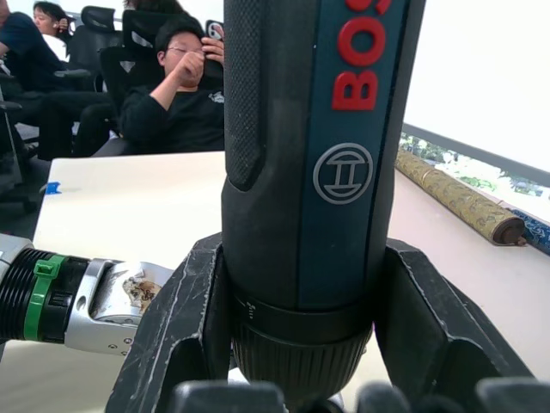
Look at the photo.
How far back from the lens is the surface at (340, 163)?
60 millimetres.

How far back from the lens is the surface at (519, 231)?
479 millimetres.

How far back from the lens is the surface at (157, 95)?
1006 millimetres.

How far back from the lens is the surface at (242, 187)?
65 millimetres.

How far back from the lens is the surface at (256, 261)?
68 millimetres.

